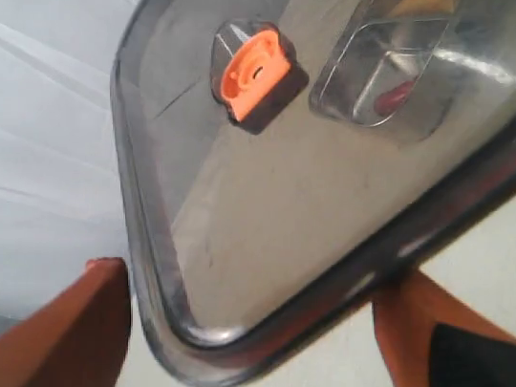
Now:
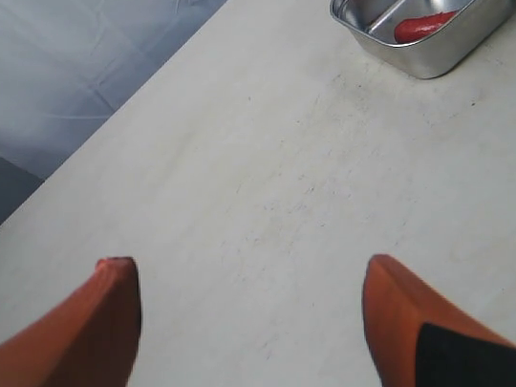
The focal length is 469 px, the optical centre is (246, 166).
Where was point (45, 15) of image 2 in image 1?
[75, 190]
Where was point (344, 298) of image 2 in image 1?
hidden
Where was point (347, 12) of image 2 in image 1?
[327, 107]
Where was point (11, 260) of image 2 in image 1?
out of view
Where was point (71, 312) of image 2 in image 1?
on the gripper
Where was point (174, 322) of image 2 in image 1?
out of view
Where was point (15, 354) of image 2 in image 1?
on the gripper
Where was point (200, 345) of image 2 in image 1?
out of view
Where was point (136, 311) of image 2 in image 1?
on the gripper
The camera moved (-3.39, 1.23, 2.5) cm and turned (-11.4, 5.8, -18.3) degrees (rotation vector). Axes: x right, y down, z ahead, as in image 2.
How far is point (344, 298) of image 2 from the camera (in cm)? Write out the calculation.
Same point in image 1: hidden, so can't triangulate
Estimated depth ≈ 39.5 cm
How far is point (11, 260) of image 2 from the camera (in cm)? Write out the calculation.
Same point in image 1: out of view, so can't triangulate
Estimated depth ≈ 73.9 cm
